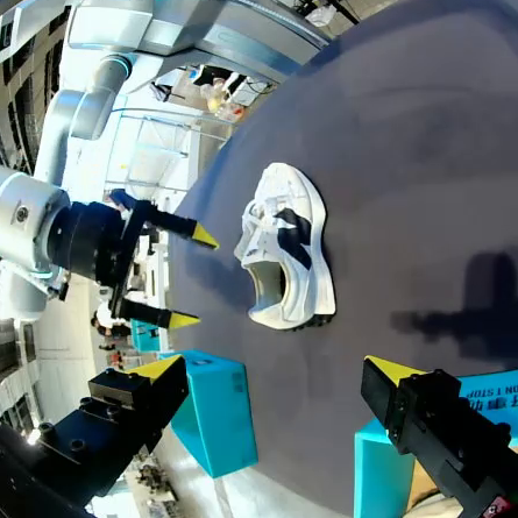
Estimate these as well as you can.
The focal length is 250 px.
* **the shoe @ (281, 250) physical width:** 138 millimeters.
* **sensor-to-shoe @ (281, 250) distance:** 339 millimeters.
